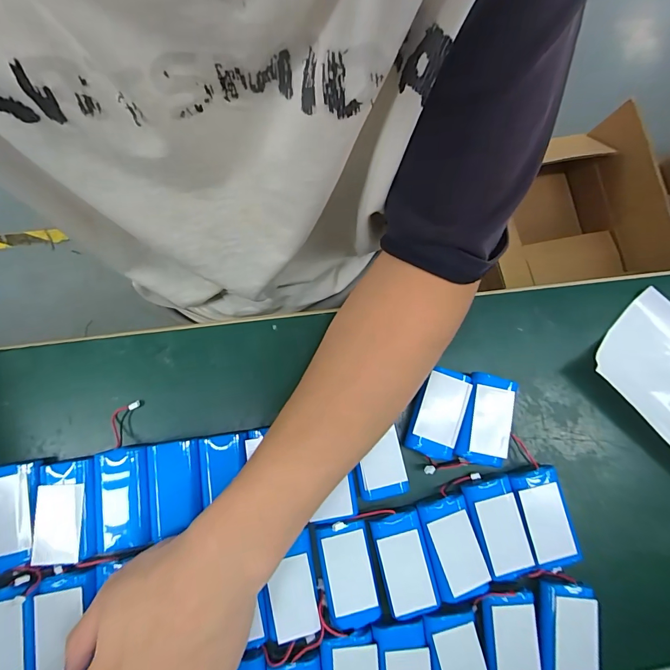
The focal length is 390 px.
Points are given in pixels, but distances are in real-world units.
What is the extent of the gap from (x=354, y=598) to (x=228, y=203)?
30.0 cm

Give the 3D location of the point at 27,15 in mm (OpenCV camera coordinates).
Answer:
(-133, -139, 168)

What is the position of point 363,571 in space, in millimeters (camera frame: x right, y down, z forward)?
(20, 166, 272)

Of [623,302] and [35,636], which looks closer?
[35,636]

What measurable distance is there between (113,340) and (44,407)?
71mm

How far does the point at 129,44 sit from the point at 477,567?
1.209ft

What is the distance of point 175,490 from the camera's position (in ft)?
0.918

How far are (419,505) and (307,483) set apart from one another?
108 mm

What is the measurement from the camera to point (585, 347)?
328 mm

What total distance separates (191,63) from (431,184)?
0.473 ft

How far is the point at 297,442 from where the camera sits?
22.7 cm

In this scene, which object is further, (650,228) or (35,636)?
(650,228)

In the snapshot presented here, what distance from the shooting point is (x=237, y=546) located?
0.712 feet

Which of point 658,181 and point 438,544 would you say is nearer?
point 438,544

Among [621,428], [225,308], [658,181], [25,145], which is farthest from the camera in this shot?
[658,181]

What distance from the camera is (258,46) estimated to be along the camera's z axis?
0.193m

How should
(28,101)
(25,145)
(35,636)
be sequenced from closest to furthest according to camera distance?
(28,101) → (25,145) → (35,636)

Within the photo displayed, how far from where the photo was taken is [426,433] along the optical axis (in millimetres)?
289

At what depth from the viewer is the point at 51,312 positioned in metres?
0.999

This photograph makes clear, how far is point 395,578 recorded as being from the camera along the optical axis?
270 mm

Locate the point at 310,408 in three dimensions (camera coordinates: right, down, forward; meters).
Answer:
(-0.015, 0.045, 0.238)

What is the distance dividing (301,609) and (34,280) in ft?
3.609

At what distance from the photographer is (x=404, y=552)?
27.5 centimetres
